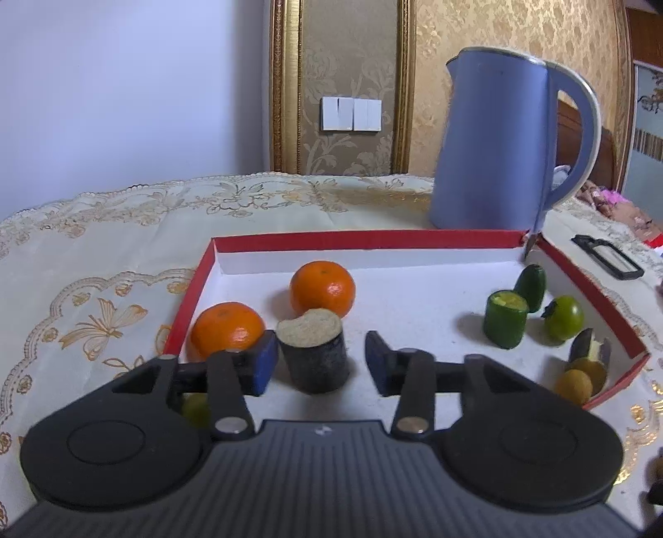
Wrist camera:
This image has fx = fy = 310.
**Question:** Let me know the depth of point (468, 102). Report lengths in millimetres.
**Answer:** 283 mm.

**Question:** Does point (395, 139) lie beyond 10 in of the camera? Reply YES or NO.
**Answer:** YES.

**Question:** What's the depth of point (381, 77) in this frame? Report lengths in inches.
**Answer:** 28.9 in.

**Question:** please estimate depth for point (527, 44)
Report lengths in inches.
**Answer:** 34.3 in.

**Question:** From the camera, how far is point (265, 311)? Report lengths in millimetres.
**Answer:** 219 mm.

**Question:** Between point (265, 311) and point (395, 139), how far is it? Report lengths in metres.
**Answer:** 0.778 m.

